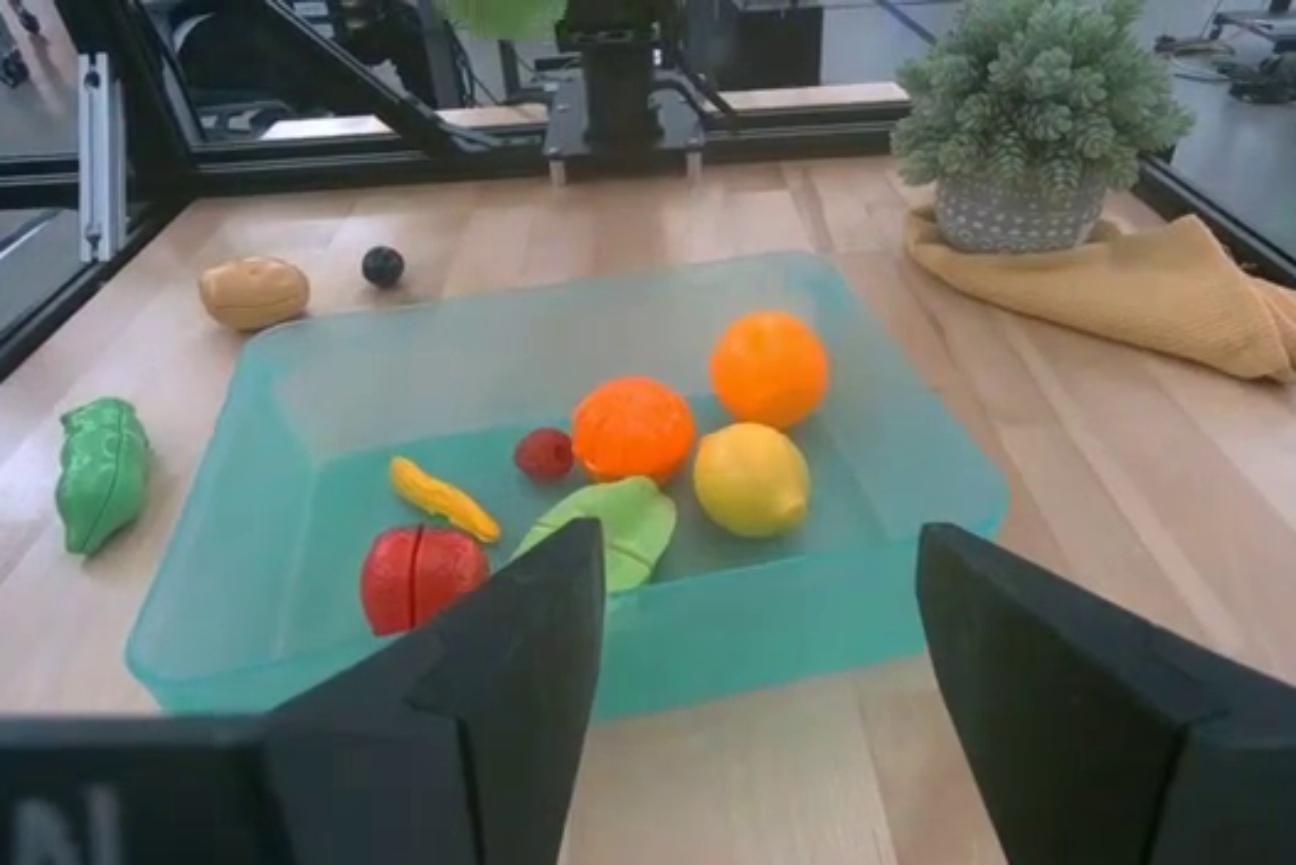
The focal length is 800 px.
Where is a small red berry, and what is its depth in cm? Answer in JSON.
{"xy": [543, 457], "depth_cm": 34.4}
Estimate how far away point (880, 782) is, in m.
0.238
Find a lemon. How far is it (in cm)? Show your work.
Position in the image: (750, 467)
Opposite edges: (693, 480), (809, 480)
Size in pixels = 809 − 693 = 116 px
Real size ≈ 4.4 cm
Depth = focal length × real size / size in pixels = 800 × 4.4 / 116 = 30.3 cm
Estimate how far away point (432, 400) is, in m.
0.371
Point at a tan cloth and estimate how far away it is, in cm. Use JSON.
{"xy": [1149, 287], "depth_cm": 41.5}
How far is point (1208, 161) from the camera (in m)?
2.761
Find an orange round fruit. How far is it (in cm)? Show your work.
Position in the image: (767, 358)
Opposite edges: (710, 369), (826, 369)
Size in pixels = 826 − 710 = 116 px
Real size ≈ 5.1 cm
Depth = focal length × real size / size in pixels = 800 × 5.1 / 116 = 35.2 cm
